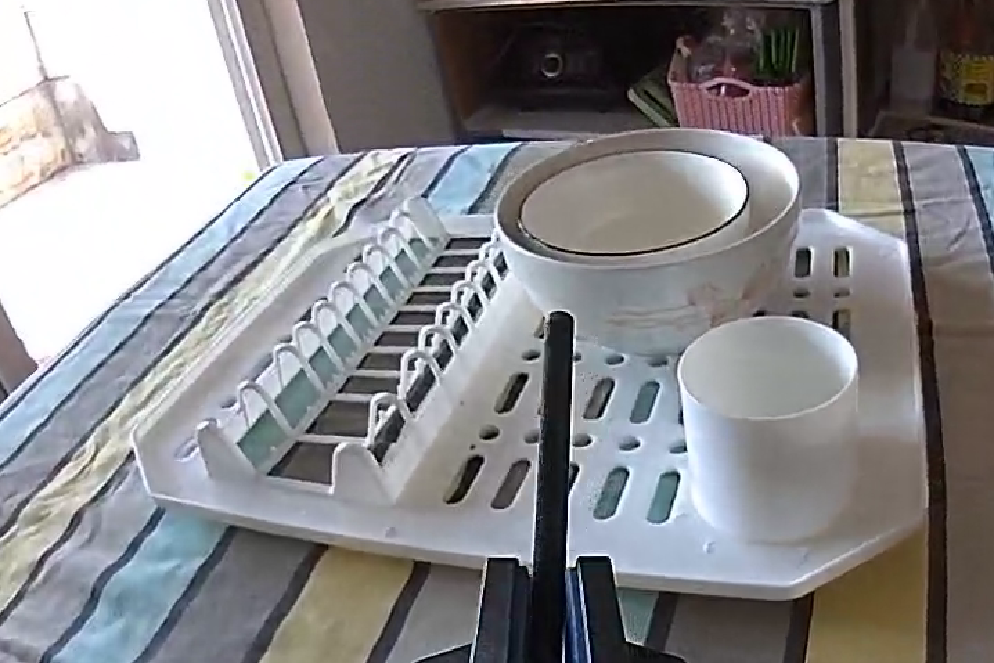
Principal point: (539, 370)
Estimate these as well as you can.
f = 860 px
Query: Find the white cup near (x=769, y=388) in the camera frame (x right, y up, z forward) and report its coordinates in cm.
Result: (8.9, -0.6, 31.9)
